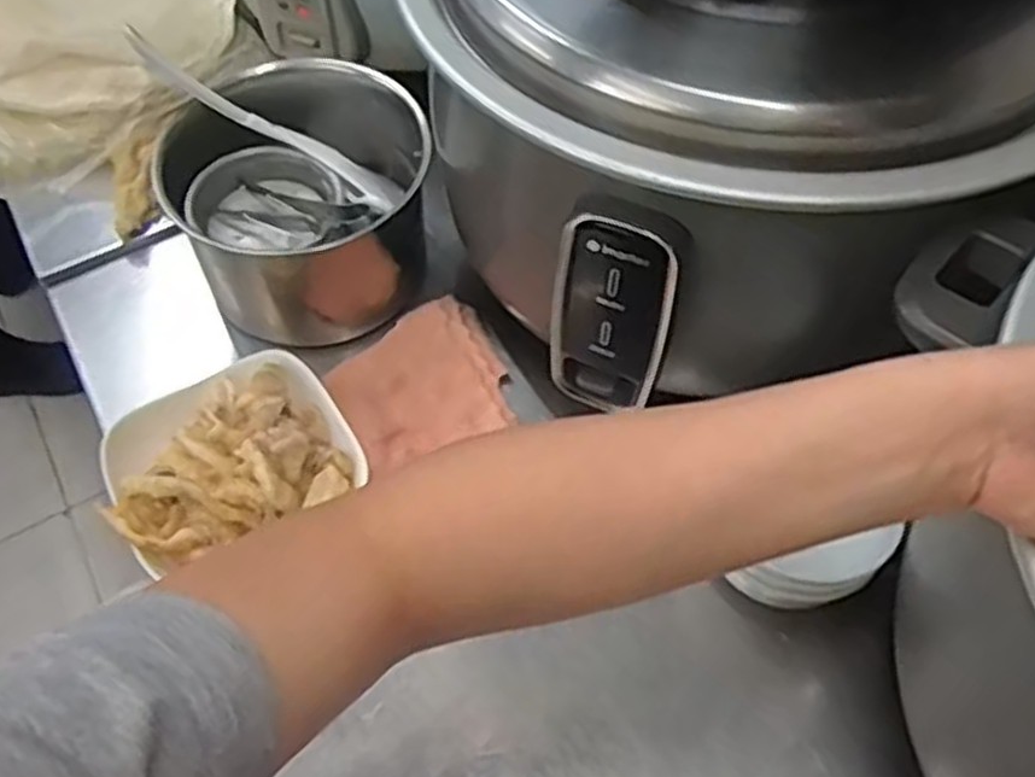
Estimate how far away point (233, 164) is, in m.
0.637
